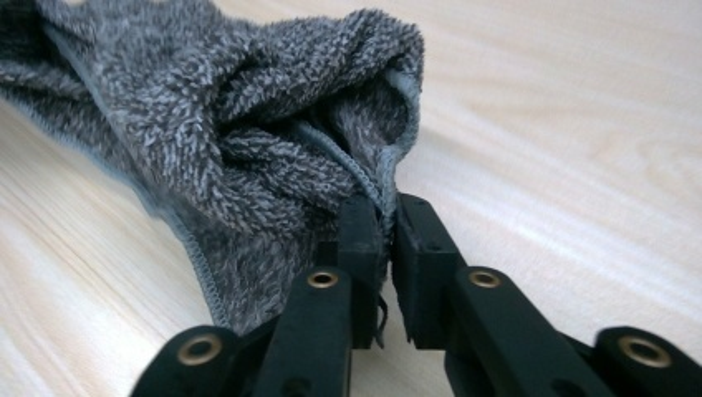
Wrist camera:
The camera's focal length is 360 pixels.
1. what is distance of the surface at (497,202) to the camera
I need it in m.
The range from the camera to the surface at (497,202) is 0.152 metres.
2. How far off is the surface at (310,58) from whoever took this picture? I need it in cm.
The z-distance from the camera to the surface at (310,58) is 9.9 centimetres.
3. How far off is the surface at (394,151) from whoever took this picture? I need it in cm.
The range from the camera to the surface at (394,151) is 11.0 centimetres.
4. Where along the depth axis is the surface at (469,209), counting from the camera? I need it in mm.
The range from the camera to the surface at (469,209) is 151 millimetres.
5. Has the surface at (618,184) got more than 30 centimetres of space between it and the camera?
No
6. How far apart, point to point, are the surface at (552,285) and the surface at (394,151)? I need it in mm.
The segment joining the surface at (552,285) and the surface at (394,151) has a length of 80 millimetres.
